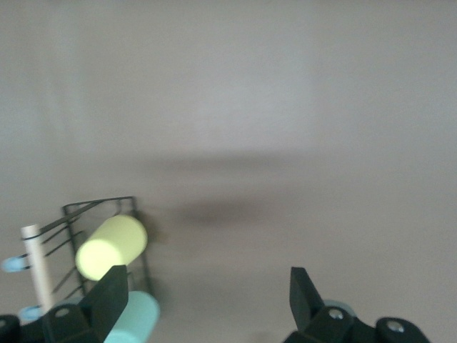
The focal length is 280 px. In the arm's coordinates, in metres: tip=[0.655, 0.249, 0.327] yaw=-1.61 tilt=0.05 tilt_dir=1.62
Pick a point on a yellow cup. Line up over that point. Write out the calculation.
Yellow cup: at (118, 242)
Spot straight below the gripper: (231, 183)
Gap right in the image ≈ -0.150 m
Gap up in the image ≈ -0.060 m
Image right, in the arm's axes = (cos(yaw), sin(yaw)) = (cos(-1.61), sin(-1.61)) = (-0.039, -0.999)
Image up, in the arm's axes = (-sin(yaw), cos(yaw)) = (0.999, -0.039)
Move = gap right · image right + gap up · image up = -0.150 · (-0.039, -0.999) + (-0.060) · (0.999, -0.039) = (-0.054, 0.152) m
Target = tip + move = (0.655, 0.249) + (-0.054, 0.152) = (0.601, 0.401) m
Distance to move = √((-0.054)² + 0.152²) = 0.161 m
Already lined up (within 0.02 m)? 0.161 ≥ 0.02, so no
